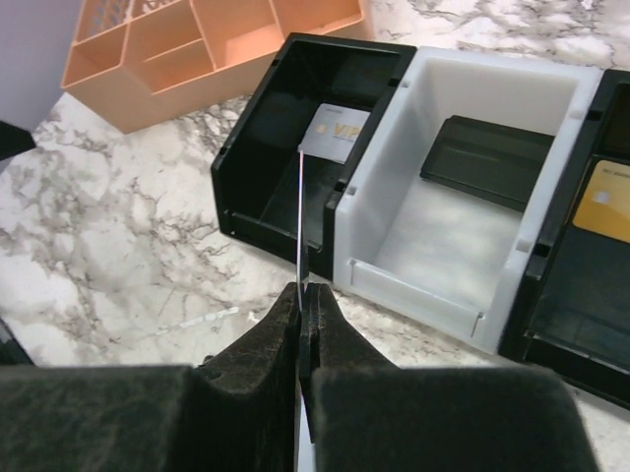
Q1. Find the depth of pixel <610, 415>. In cm, please. Tell me briefly.
A1. The estimated depth of pixel <610, 415> from the camera is 25 centimeters.

Q2. Find the depth of pixel <545, 52>. In cm, please. Tell me briefly.
A2. The estimated depth of pixel <545, 52> from the camera is 36 centimeters.

Q3. Find the depth of pixel <315, 108>. In cm, please. Tell me briefly.
A3. The estimated depth of pixel <315, 108> from the camera is 42 centimeters.

